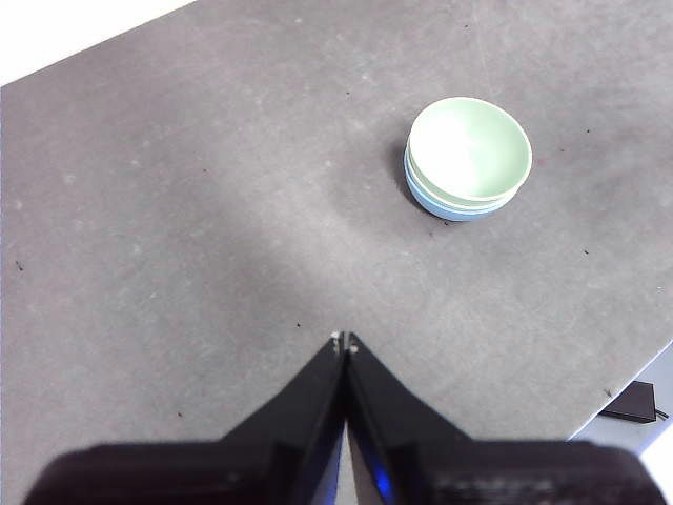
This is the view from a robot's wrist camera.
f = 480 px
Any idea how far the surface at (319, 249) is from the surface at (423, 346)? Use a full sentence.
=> The 3D distance between the surface at (319, 249) and the surface at (423, 346) comes to 0.164 m.
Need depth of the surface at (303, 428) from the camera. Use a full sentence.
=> The distance between the lens and the surface at (303, 428) is 0.082 m.
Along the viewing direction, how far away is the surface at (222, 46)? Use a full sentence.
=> Along the camera's viewing axis, the surface at (222, 46) is 0.710 m out.
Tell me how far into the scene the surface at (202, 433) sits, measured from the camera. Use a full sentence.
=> In camera coordinates, the surface at (202, 433) has a depth of 0.473 m.
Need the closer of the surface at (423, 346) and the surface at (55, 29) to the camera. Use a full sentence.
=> Between the surface at (423, 346) and the surface at (55, 29), the lens is nearest to the surface at (423, 346).
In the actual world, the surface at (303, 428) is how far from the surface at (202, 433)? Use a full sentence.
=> A straight line from the surface at (303, 428) to the surface at (202, 433) would be 0.439 m long.
